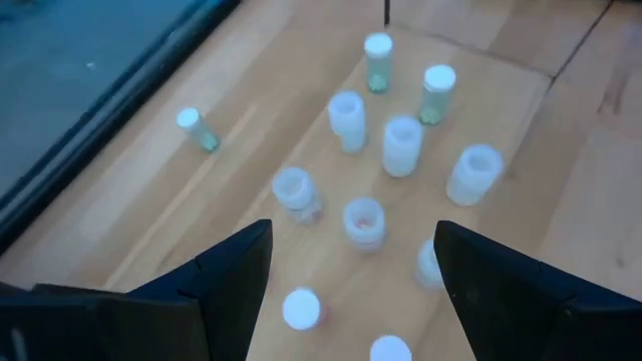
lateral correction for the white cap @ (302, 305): left
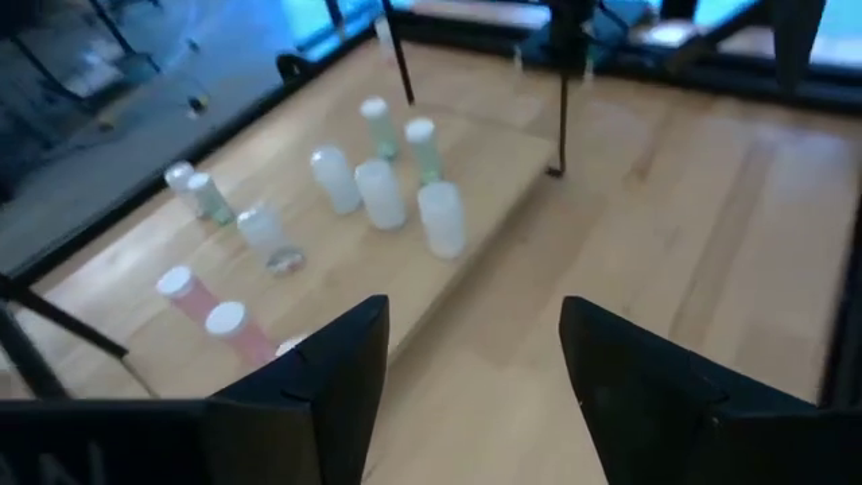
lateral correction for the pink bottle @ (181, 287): left
